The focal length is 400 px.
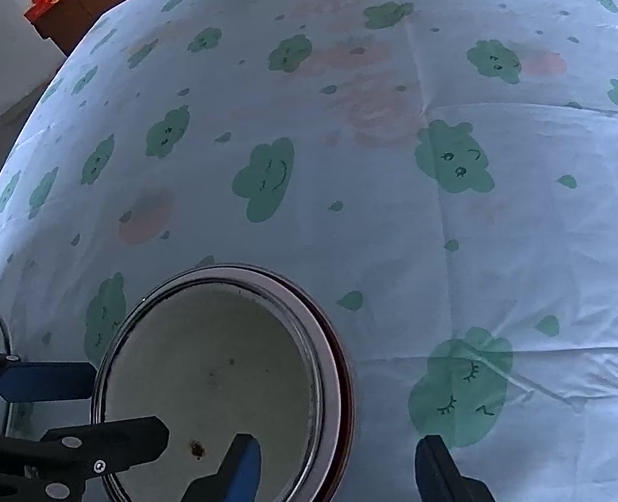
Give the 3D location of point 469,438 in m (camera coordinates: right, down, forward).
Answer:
(0.076, 0.086, 0.160)

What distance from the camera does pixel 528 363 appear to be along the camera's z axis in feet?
0.55

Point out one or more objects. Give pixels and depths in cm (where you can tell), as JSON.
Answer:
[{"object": "pale blue cloth", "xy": [459, 208], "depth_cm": 22.1}, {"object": "wooden sideboard", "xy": [73, 2]}]

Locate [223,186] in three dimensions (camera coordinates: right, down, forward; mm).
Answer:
(-62, -48, 283)

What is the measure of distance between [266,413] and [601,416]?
0.17m

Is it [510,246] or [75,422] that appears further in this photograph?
[75,422]

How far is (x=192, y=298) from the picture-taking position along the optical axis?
0.548ft

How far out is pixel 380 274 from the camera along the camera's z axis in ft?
0.70

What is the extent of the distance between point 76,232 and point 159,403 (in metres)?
0.23

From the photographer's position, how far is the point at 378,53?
0.31 m

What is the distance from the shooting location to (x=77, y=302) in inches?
11.01

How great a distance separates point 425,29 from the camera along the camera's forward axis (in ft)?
1.05

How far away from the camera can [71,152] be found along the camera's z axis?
0.40 meters

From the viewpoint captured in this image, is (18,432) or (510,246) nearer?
(510,246)

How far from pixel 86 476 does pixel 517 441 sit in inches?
7.21

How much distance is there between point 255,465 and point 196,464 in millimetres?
90

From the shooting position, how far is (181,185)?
29.9 centimetres

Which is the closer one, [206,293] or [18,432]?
[206,293]
